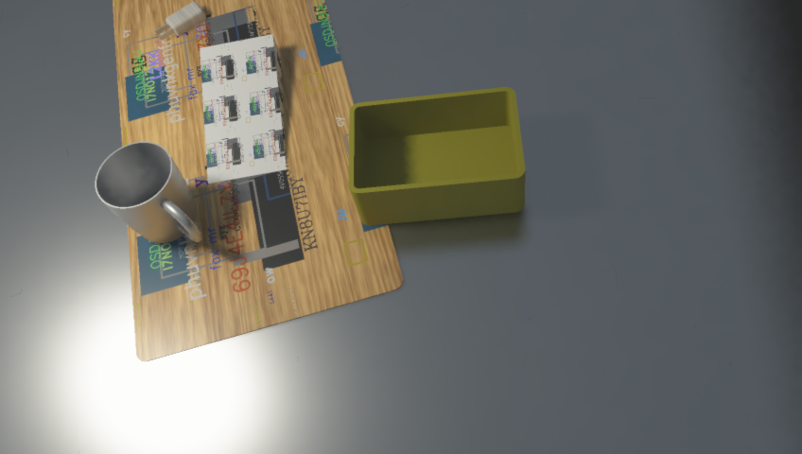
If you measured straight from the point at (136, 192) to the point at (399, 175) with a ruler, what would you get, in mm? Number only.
278
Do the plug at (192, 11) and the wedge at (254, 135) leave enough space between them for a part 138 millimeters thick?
no
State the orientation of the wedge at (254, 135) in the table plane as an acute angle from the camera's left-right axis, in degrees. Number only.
83
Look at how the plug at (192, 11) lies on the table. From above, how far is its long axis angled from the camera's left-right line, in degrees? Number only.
37
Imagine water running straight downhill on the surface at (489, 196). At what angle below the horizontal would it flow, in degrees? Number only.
90
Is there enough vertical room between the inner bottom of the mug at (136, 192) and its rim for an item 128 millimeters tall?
no
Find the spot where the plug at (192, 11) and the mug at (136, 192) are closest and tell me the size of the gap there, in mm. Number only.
221
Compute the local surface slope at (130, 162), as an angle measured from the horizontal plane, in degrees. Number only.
88
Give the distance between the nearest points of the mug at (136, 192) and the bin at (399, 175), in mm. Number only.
151
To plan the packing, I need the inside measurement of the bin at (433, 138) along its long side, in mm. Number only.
156
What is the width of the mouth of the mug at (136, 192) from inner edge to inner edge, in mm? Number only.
75
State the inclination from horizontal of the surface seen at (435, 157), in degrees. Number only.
0
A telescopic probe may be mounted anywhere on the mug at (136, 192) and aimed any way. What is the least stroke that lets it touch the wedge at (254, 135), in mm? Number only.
23
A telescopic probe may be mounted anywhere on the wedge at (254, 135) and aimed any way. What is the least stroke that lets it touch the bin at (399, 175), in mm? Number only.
81
